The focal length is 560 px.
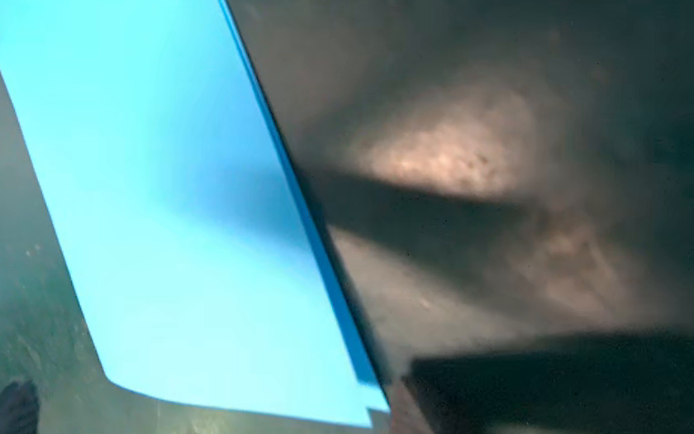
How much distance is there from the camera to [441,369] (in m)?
0.101

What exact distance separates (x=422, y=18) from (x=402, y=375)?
0.191 ft

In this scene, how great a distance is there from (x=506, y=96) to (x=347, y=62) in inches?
0.89

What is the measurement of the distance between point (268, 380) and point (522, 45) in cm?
8.8

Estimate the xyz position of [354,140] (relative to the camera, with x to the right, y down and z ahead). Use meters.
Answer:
(0.001, -0.012, 0.090)

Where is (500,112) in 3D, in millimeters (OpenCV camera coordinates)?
(19, -13, 77)

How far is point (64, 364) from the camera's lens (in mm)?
208

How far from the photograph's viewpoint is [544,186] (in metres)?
0.078

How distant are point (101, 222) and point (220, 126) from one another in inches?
2.49

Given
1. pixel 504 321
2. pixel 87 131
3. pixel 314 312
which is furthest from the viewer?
pixel 87 131

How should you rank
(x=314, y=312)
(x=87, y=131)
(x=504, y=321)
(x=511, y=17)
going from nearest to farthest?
(x=511, y=17) → (x=504, y=321) → (x=314, y=312) → (x=87, y=131)

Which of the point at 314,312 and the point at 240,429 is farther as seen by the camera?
the point at 240,429

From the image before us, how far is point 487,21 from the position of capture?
2.82 inches

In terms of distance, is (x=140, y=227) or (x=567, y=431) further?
(x=140, y=227)

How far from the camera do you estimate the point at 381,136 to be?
0.087 metres

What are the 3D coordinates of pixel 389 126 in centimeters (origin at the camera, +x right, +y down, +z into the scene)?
(0.6, -1.3, 8.6)

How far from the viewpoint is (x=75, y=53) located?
0.122 m

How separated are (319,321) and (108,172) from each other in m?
0.065

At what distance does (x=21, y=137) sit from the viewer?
157 millimetres

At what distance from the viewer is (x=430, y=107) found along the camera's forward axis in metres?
0.081

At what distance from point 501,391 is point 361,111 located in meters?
0.044

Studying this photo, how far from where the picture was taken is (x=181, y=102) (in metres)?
0.108

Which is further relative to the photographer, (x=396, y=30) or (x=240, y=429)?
(x=240, y=429)
